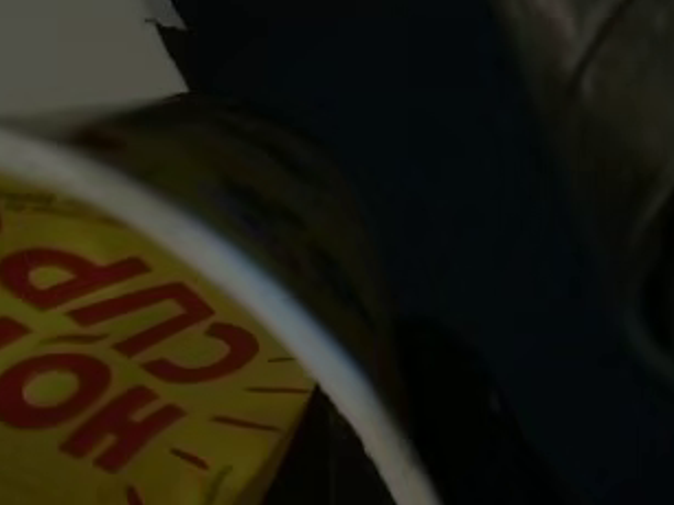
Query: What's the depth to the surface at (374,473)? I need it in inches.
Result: 2.8 inches
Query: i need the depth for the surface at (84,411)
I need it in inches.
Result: 4.7 inches
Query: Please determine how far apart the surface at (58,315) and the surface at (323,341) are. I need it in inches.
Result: 2.2 inches
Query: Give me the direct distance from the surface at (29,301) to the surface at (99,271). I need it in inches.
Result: 0.4 inches
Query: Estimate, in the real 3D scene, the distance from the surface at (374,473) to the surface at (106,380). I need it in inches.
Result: 2.3 inches
